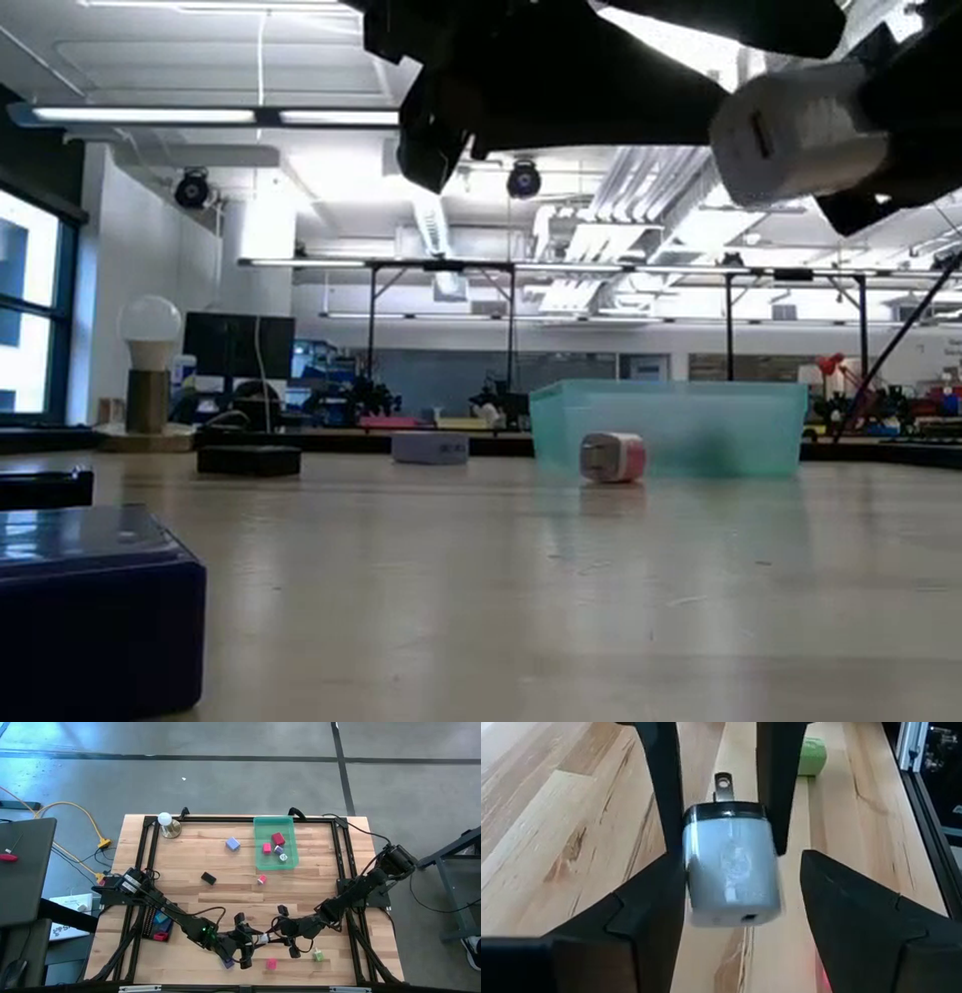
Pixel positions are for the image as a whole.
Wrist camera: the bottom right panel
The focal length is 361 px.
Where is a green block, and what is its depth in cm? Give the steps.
Pixel: (811, 755)
Opposite edges: (810, 778), (816, 738)
Size in pixels = √((816 − 810)² + (778 − 738)²) = 40 px
True size ≈ 3.8 cm
Distance from the camera = focal length × true size ÷ size in pixels = 361 × 3.8 ÷ 40 = 34.3 cm
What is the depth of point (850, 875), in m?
0.084
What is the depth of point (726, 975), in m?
0.202
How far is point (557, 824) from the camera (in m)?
0.267
